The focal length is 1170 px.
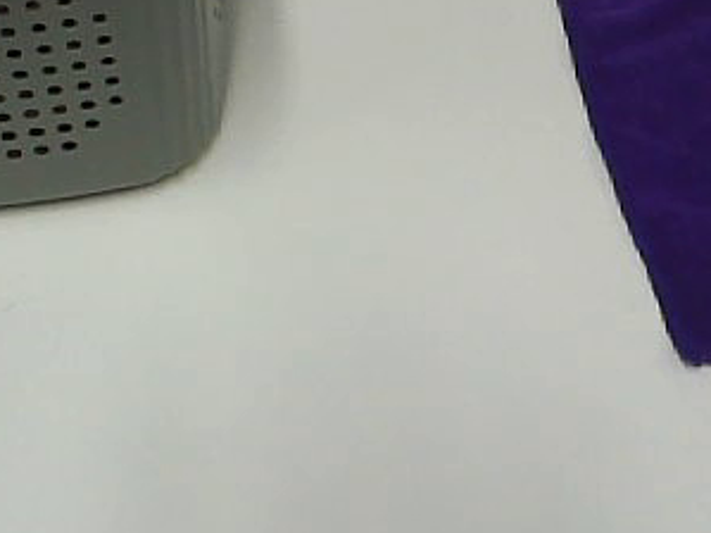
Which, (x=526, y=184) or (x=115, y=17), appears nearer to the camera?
(x=115, y=17)

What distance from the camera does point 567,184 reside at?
47.2 cm

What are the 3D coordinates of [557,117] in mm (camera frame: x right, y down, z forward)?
(84, -62, 494)

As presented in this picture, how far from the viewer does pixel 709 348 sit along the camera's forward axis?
42.6 cm

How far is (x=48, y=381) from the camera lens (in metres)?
0.416

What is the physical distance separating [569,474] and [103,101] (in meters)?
0.206

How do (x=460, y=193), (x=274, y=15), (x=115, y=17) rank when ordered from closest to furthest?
(x=115, y=17) → (x=460, y=193) → (x=274, y=15)

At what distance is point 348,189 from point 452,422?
11.0cm

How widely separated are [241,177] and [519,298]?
121 millimetres

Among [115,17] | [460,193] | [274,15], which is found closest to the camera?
[115,17]

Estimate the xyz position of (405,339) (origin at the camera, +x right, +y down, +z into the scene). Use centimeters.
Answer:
(1.8, 2.6, 42.8)

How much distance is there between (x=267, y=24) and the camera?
527mm

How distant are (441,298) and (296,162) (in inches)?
3.42

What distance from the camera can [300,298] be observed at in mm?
438

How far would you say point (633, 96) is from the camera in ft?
1.639

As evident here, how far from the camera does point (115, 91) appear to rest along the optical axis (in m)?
0.415

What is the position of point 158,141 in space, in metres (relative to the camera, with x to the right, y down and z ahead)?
(-0.076, -0.048, 0.448)

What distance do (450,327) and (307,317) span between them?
5.2 cm

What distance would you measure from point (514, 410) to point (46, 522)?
16.1 cm

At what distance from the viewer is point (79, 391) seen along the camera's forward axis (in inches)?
16.30

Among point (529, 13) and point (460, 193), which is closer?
point (460, 193)

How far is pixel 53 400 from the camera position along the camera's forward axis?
0.411m

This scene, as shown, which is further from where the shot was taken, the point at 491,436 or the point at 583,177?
the point at 583,177
